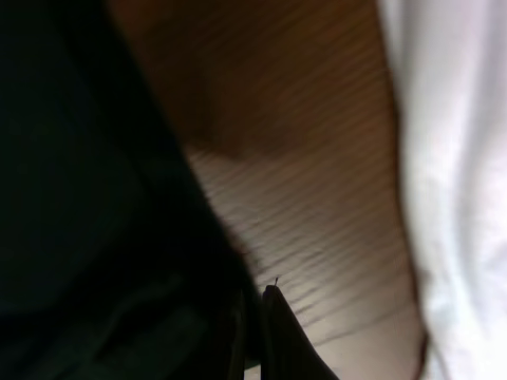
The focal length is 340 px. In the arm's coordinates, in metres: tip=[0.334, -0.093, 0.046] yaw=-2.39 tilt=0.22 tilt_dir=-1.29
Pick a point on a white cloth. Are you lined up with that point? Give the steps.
White cloth: at (493, 58)
Going straight down, the gripper lands at: (241, 238)
Offset right in the picture ≈ 0.093 m
Offset up in the picture ≈ 0.075 m
Picture right, in the arm's axes = (cos(yaw), sin(yaw)) = (cos(-2.39), sin(-2.39)) = (-0.731, -0.683)
Picture up, in the arm's axes = (-sin(yaw), cos(yaw)) = (0.683, -0.731)
Move = offset right × picture right + offset up × picture up = 0.093 × (-0.731, -0.683) + 0.075 × (0.683, -0.731) = (-0.017, -0.118) m
Goal = tip + move = (0.334, -0.093) + (-0.017, -0.118) = (0.317, -0.211) m
Length of the move = √((-0.017)² + (-0.118)²) = 0.119 m
Lined up (within 0.02 m)? 0.119 ≥ 0.02, so no
